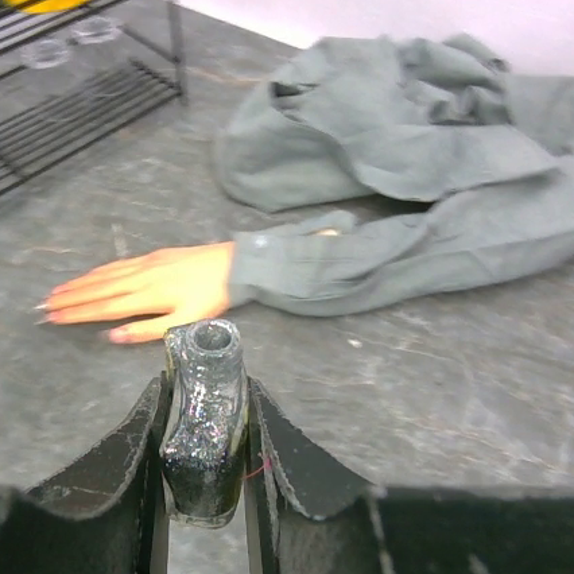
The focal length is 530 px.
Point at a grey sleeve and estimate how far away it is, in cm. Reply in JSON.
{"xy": [509, 229], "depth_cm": 43.3}
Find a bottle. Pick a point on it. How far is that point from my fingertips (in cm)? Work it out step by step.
Where the fingertips would meet: pixel (209, 391), depth ≈ 14.9 cm
Bottle: pixel (198, 398), depth ≈ 11.1 cm
Ahead = object depth − fingertip depth = 11.1 − 14.9 = -3.8 cm
Right of the fingertips ≈ -0.2 cm
Down from the fingertips ≈ -0.4 cm
Distance = √(ahead² + right² + down²) = √((-3.8)² + (-0.2)² + (-0.4)²) = 3.8 cm
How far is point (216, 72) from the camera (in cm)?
65.7
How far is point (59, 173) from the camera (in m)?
0.562
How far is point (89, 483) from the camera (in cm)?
7.9
